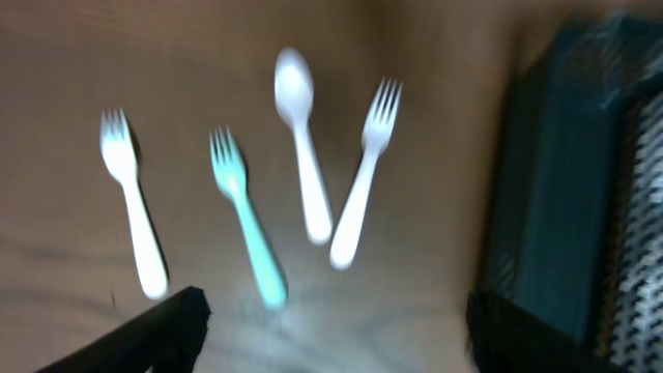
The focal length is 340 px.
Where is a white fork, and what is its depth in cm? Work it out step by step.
Position in the image: (380, 118)
Edges: (339, 268), (391, 81)
Apparent size = √((391 − 339)² + (268 − 81)²) = 194 px
Actual size ≈ 17.6 cm
Depth = focal length × actual size / apparent size = 340 × 17.6 / 194 = 30.8 cm
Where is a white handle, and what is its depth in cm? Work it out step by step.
Position in the image: (348, 229)
Edges: (339, 269), (366, 151)
Apparent size = √((366 − 339)² + (269 − 151)²) = 121 px
Actual size ≈ 10.9 cm
Depth = focal length × actual size / apparent size = 340 × 10.9 / 121 = 30.6 cm
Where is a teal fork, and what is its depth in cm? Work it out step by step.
Position in the image: (226, 156)
Edges: (215, 130), (276, 308)
Apparent size = √((276 − 215)² + (308 − 130)²) = 188 px
Actual size ≈ 16.8 cm
Depth = focal length × actual size / apparent size = 340 × 16.8 / 188 = 30.4 cm
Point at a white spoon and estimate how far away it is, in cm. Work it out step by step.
Position in the image: (293, 81)
Edges: (288, 47), (314, 243)
Apparent size = √((314 − 288)² + (243 − 47)²) = 198 px
Actual size ≈ 17.8 cm
Depth = focal length × actual size / apparent size = 340 × 17.8 / 198 = 30.6 cm
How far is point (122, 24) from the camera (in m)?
0.302
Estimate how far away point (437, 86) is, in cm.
30.8
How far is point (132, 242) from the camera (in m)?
0.299
